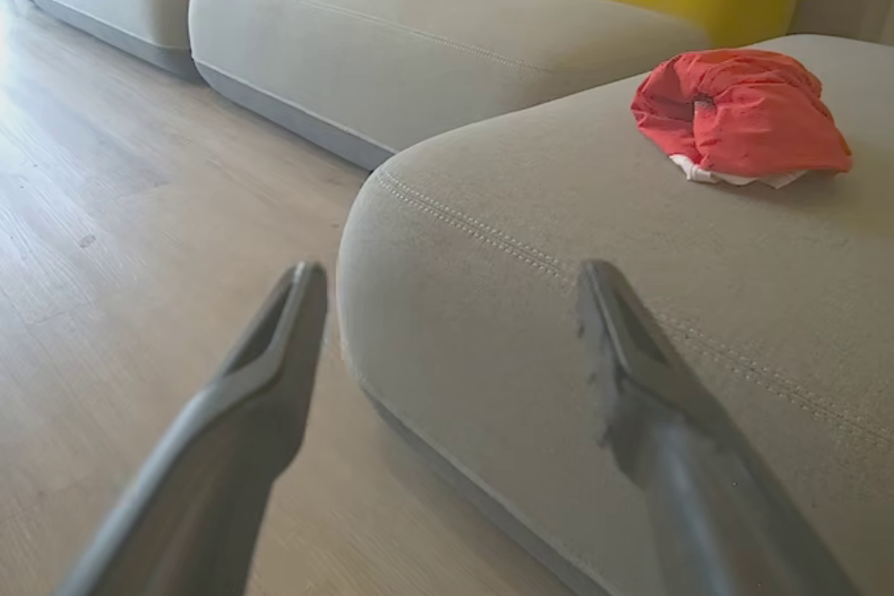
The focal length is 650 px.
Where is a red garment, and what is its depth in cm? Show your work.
Pixel: (729, 108)
Edges: (638, 120), (826, 108)
Span in pixels = sqrt((826 - 638)**2 + (120 - 108)**2) = 188 px
Physical span ~ 15.6 cm
Depth = focal length * physical span / span in pixels = 650 * 15.6 / 188 = 53.9 cm
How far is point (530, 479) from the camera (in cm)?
51.3
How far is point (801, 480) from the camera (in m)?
0.359
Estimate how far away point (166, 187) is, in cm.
119.9
